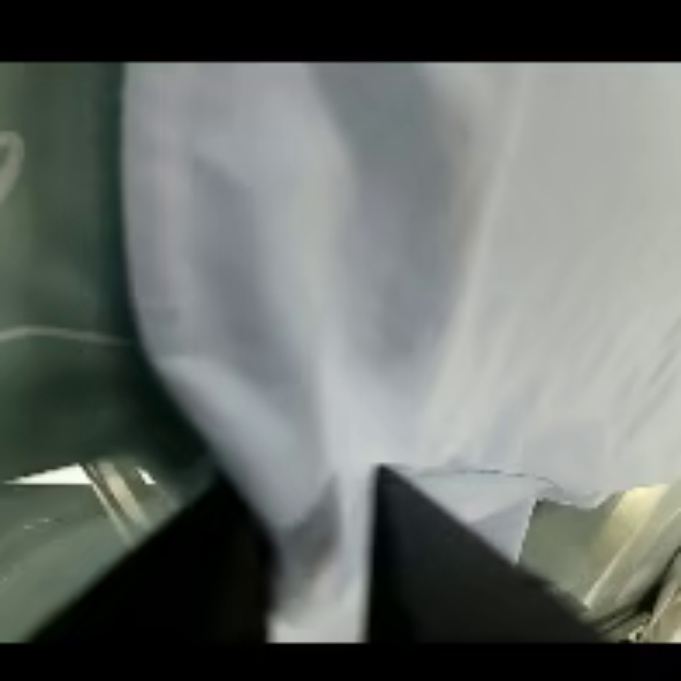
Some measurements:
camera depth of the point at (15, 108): 113 mm
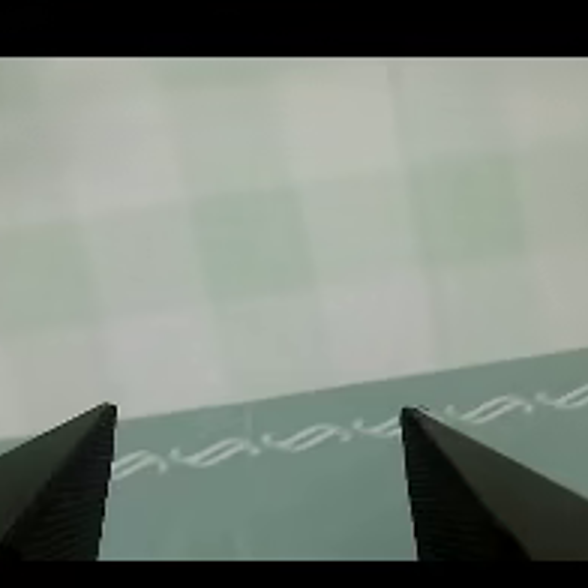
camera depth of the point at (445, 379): 276 mm
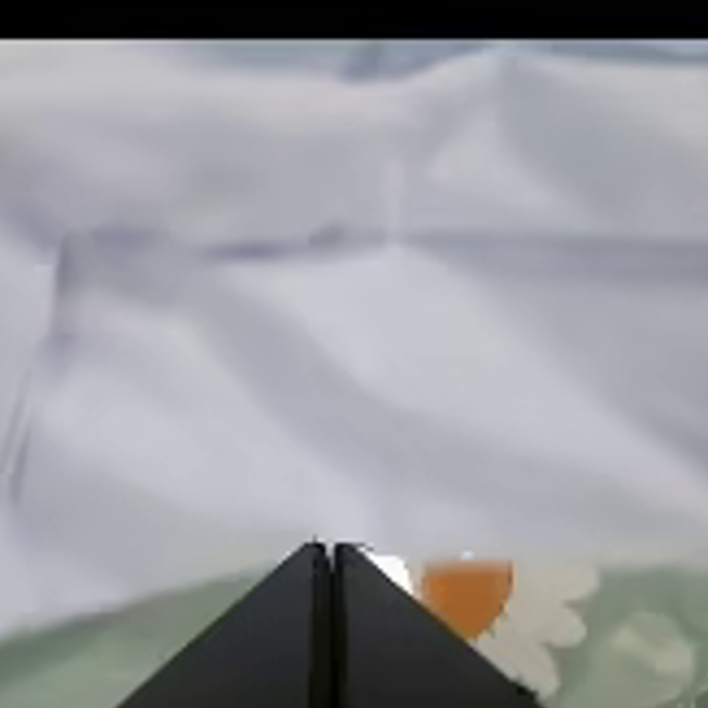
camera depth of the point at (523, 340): 349 mm
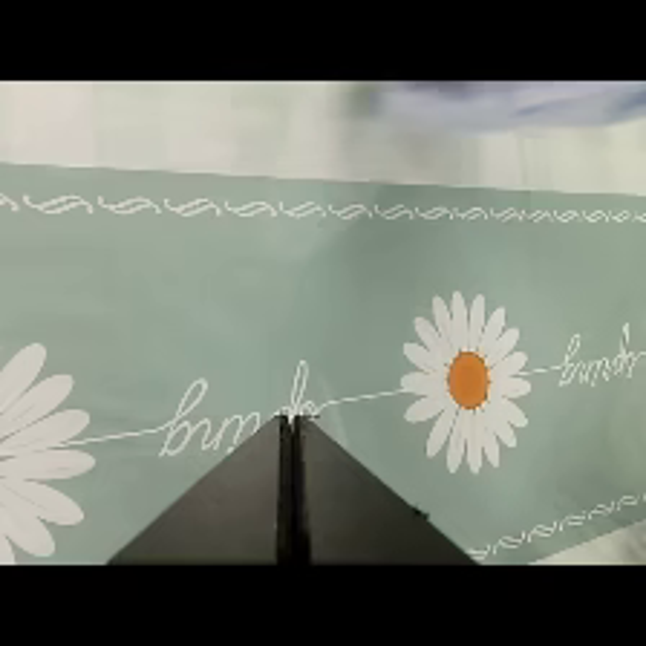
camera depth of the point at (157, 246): 358 mm
